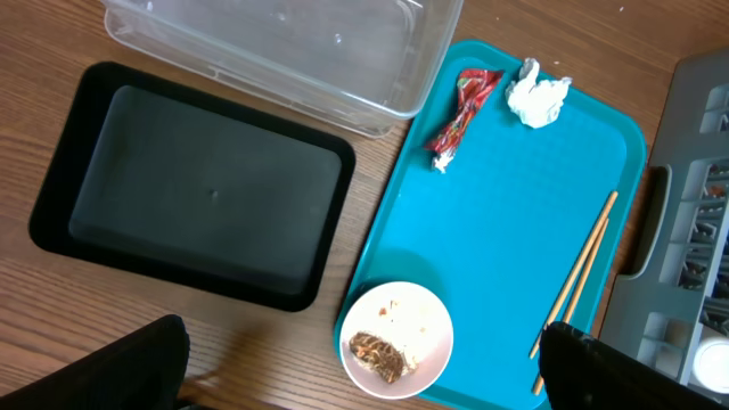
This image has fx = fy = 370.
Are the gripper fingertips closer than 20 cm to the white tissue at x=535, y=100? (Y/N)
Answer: N.
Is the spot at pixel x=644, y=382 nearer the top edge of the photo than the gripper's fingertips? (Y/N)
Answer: N.
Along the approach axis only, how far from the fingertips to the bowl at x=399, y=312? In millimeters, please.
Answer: 247
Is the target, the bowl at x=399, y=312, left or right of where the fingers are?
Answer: right
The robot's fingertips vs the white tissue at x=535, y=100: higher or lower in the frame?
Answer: Lower.
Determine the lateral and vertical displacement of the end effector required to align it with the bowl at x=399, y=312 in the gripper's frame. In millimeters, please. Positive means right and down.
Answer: (38, 215)
